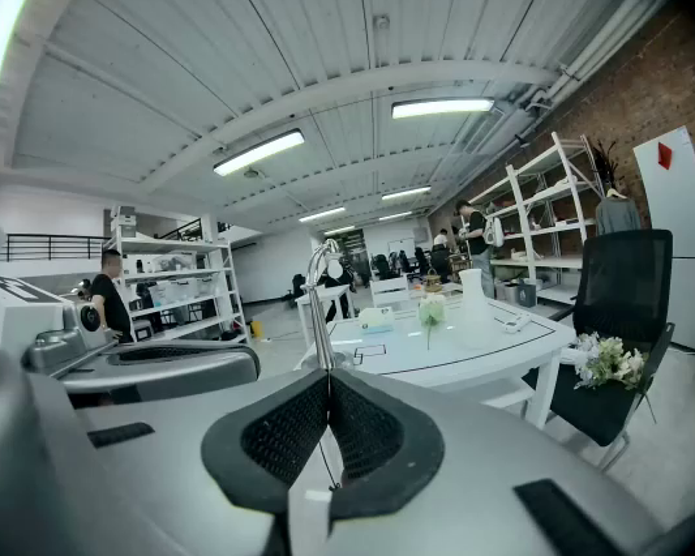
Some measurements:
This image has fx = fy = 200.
Prompt: Looking at this photo, what's the depth of the white vase at pixel <472, 289> (feet)? Tell me briefly.
Response: 1.5 ft or so.

Prompt: Estimate how far from the lens the point at <284, 210> is. Measure in feet. Tell me briefly.
Response: Around 15.7 ft.

Prompt: Which one is closer to the lens, the point at <188, 152> or the point at <434, 298>, in this image? Tell me briefly.
Response: That would be the point at <434, 298>.

Prompt: Next, the distance between the point at <230, 232> and the white vase at pixel <472, 289>. Measure in feet. Tell me briefly.
Response: ~19.0 ft

Prompt: I'd like to know which is nearer the camera: the point at <230, 232> or the point at <180, 136>. Tell me briefly.
Response: The point at <180, 136> is closest.

Prompt: Which one is farther, camera-wise: the point at <251, 201> or the point at <368, 236>? Tell me briefly.
Response: The point at <368, 236>.

Prompt: How far from the point at <434, 298> is the point at <251, 201> (feet)? Tell me briefly.
Response: Roughly 13.8 ft in a straight line.

